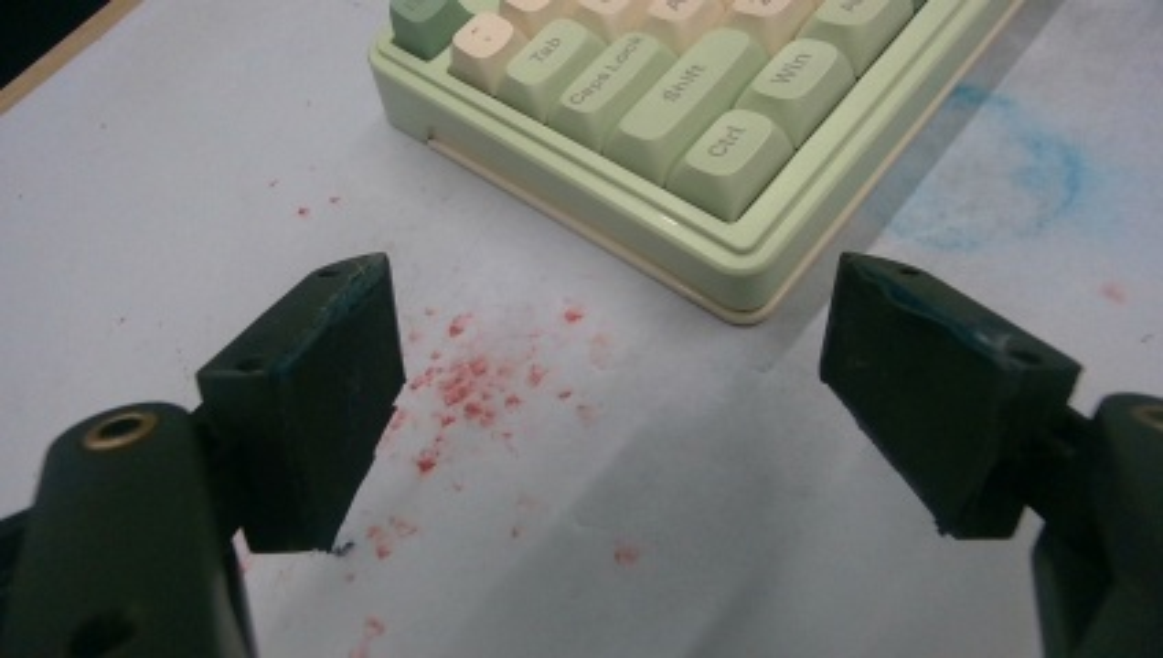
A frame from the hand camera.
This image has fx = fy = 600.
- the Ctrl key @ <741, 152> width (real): 2.2 cm
